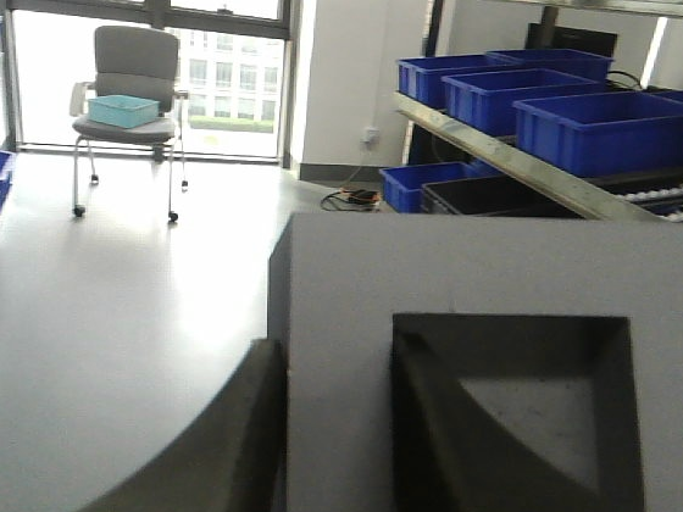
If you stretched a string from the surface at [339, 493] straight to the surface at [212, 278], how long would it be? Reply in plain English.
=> That's roughly 2.41 m.
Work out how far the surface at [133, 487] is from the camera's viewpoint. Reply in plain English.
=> It's roughly 0.07 m from the lens.
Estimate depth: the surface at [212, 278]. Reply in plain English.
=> The surface at [212, 278] sits about 2.46 m away.
